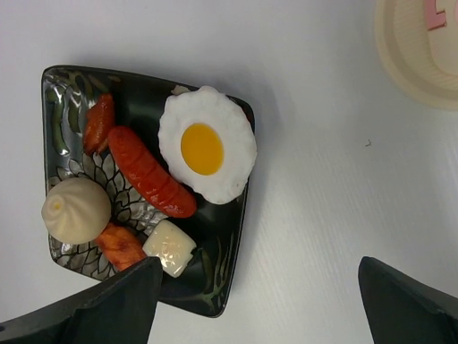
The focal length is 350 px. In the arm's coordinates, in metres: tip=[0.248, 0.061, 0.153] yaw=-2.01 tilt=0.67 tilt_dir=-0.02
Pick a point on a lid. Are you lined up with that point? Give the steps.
Lid: pixel (456, 55)
Going straight down, the gripper lands at: (315, 197)
Offset right in the image ≈ 0.087 m
Offset up in the image ≈ 0.097 m
Image right, in the arm's axes = (cos(yaw), sin(yaw)) = (cos(-2.01), sin(-2.01)) = (-0.425, -0.905)
Image up, in the arm's axes = (-sin(yaw), cos(yaw)) = (0.905, -0.425)
Move = offset right × image right + offset up × image up = 0.087 × (-0.425, -0.905) + 0.097 × (0.905, -0.425) = (0.051, -0.120) m
Target = tip + move = (0.248, 0.061) + (0.051, -0.120) = (0.299, -0.059) m
Distance to move = √(0.051² + (-0.120)²) = 0.130 m
Lined up (within 0.02 m)? 0.130 ≥ 0.02, so no
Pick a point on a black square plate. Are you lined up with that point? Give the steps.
Black square plate: pixel (63, 81)
Going straight down, the gripper lands at: (315, 197)
Offset right in the image ≈ -0.204 m
Offset up in the image ≈ 0.092 m
Image right, in the arm's axes = (cos(yaw), sin(yaw)) = (cos(-2.01), sin(-2.01)) = (-0.425, -0.905)
Image up, in the arm's axes = (-sin(yaw), cos(yaw)) = (0.905, -0.425)
Move = offset right × image right + offset up × image up = -0.204 × (-0.425, -0.905) + 0.092 × (0.905, -0.425) = (0.170, 0.146) m
Target = tip + move = (0.248, 0.061) + (0.170, 0.146) = (0.418, 0.207) m
Distance to move = √(0.170² + 0.146²) = 0.224 m
Lined up (within 0.02 m)? 0.224 ≥ 0.02, so no
